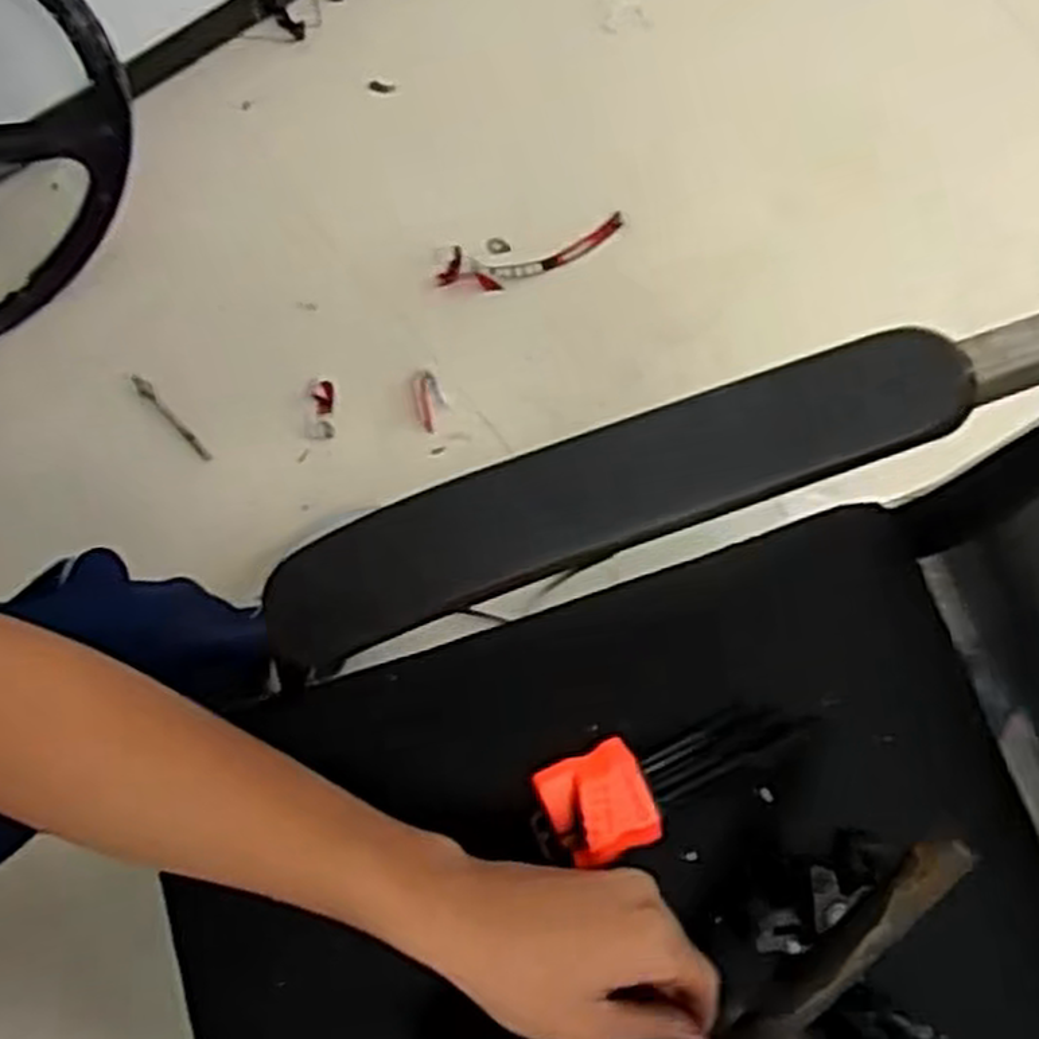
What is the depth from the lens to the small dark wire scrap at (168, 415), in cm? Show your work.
Opposite edges: (132, 374), (206, 461)
Physical span across the line of sight ~ 11.1 cm
Span in pixels = sqrt((206 - 132)**2 + (461 - 374)**2) = 114 px
Focal length ~ 1080 px
Distance = focal length * physical span / span in pixels = 1080 * 11.1 / 114 = 105.2 cm
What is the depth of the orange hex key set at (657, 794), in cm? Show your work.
Opposite edges: (540, 848), (812, 720)
Physical span across the line of sight ~ 15.4 cm
Span in pixels = sqrt((812 - 540)**2 + (848 - 720)**2) = 301 px
Distance = focal length * physical span / span in pixels = 1080 * 15.4 / 301 = 55.3 cm
